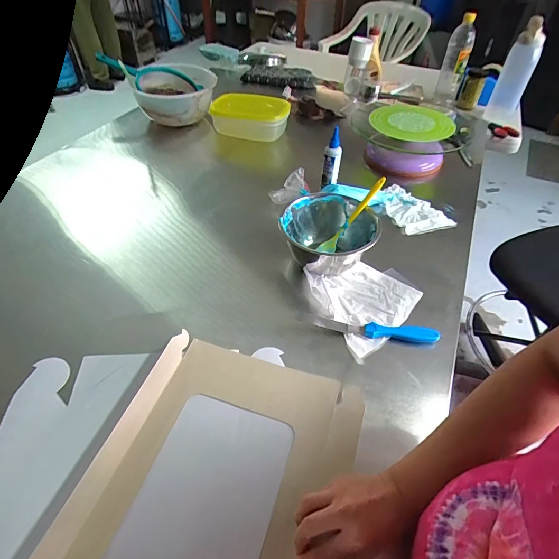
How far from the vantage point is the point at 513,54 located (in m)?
0.909

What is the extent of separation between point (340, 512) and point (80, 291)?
58.3 cm

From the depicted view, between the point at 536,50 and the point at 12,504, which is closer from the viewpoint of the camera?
the point at 12,504

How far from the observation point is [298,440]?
1.513ft

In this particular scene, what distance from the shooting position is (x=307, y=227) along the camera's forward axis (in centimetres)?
70.8

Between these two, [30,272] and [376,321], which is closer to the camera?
[376,321]

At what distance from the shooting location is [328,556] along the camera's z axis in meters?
0.346

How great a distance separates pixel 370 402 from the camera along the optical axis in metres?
0.489

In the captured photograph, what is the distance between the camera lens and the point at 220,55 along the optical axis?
141.7cm

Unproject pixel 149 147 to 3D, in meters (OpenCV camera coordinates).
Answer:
(-0.381, -0.387, 1.050)

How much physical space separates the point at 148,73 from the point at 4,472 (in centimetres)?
107.2

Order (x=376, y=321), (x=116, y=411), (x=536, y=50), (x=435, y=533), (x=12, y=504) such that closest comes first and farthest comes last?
(x=435, y=533), (x=12, y=504), (x=116, y=411), (x=376, y=321), (x=536, y=50)

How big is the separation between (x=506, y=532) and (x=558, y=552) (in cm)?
8.3

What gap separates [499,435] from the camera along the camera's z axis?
0.337 m

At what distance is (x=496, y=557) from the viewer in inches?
9.10

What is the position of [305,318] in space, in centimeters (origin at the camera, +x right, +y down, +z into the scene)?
(4.1, 6.2, 56.2)

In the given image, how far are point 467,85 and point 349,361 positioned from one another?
117.4 cm

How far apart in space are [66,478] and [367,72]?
5.058ft

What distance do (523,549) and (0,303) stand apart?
77.8 centimetres

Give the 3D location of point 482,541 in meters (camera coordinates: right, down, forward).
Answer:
(0.143, 0.185, 0.253)

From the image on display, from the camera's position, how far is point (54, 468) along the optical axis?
0.442m

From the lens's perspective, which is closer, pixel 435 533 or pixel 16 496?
pixel 435 533

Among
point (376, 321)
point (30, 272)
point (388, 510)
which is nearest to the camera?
point (388, 510)
